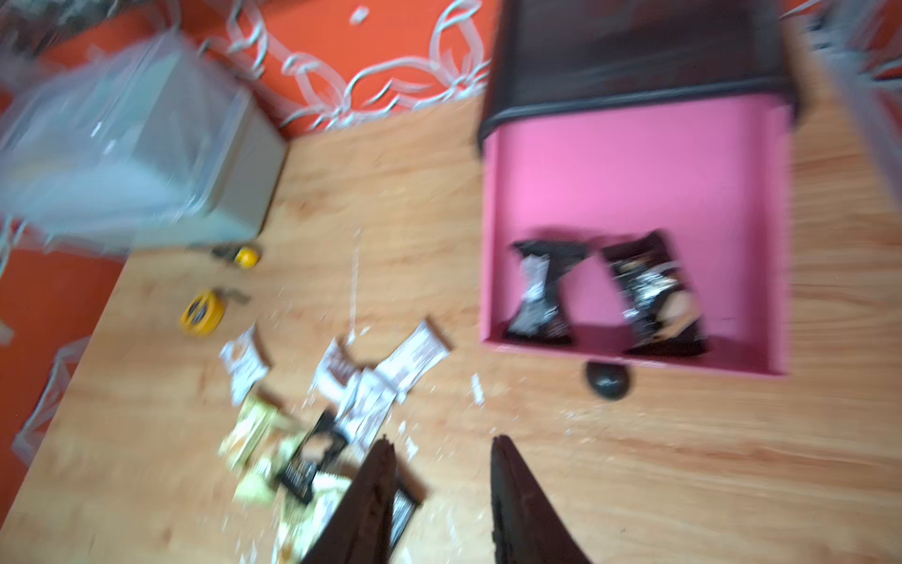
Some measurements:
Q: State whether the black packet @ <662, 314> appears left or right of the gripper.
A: right
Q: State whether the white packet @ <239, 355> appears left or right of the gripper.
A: left
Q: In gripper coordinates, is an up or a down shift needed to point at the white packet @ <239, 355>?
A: down
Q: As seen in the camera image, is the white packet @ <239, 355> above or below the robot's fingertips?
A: above
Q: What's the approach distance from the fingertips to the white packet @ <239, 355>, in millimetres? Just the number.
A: 277
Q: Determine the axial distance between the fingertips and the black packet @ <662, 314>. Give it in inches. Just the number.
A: 4.1
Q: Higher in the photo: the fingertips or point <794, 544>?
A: the fingertips
